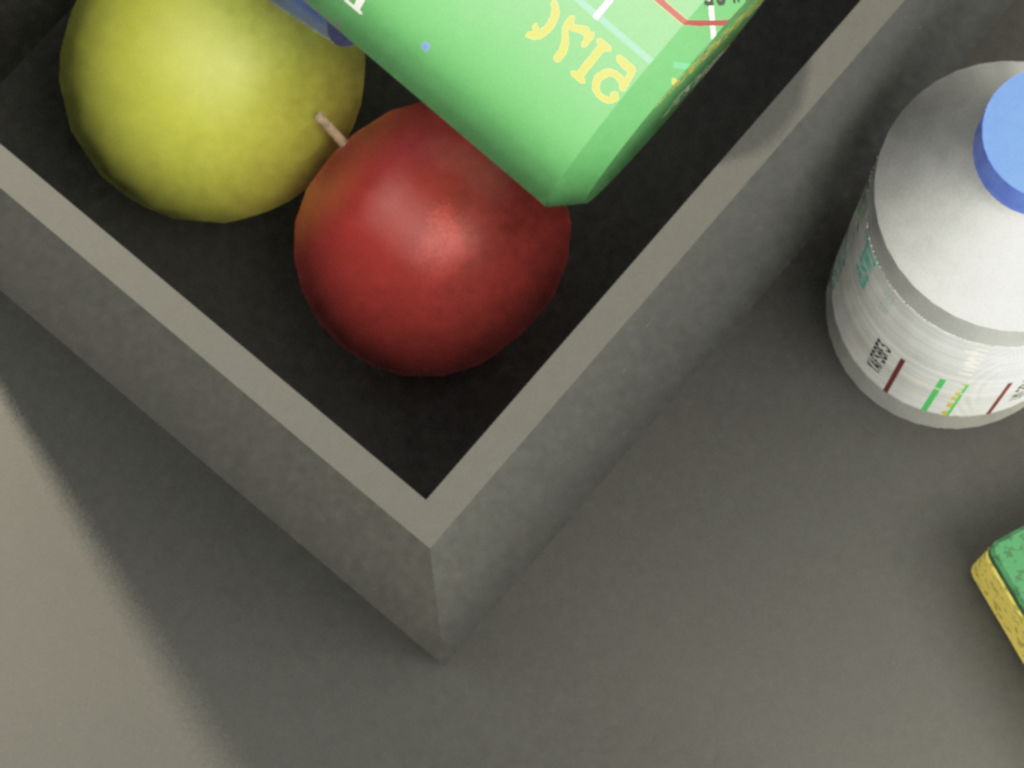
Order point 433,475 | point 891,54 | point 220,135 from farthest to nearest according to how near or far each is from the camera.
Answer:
point 433,475, point 220,135, point 891,54

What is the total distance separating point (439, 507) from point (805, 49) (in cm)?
24.9

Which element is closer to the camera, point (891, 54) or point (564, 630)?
point (891, 54)

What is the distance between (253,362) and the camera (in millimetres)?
594

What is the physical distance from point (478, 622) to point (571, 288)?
0.305 feet

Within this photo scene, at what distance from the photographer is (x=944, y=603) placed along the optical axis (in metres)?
0.755

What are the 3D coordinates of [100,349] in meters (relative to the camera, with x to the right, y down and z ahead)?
(-0.101, -0.008, 0.717)

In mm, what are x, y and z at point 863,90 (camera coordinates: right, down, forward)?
(79, -66, 658)

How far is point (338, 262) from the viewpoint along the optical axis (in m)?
0.704

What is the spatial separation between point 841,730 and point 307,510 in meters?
0.158

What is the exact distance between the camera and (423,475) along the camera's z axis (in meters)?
0.759

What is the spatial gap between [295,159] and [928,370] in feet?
0.542

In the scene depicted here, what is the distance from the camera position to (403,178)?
0.698 meters

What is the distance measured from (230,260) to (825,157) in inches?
6.83

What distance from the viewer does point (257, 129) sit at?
71.3 centimetres

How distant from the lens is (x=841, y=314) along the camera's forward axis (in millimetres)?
746

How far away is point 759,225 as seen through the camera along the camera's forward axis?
66.9 cm

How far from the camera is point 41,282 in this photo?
2.262 ft

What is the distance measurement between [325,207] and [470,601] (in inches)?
4.00

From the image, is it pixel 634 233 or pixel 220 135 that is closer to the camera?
pixel 220 135

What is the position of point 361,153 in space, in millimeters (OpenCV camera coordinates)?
(-37, -56, 708)

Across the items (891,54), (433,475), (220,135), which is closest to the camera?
(891,54)

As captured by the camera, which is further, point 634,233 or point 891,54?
point 634,233
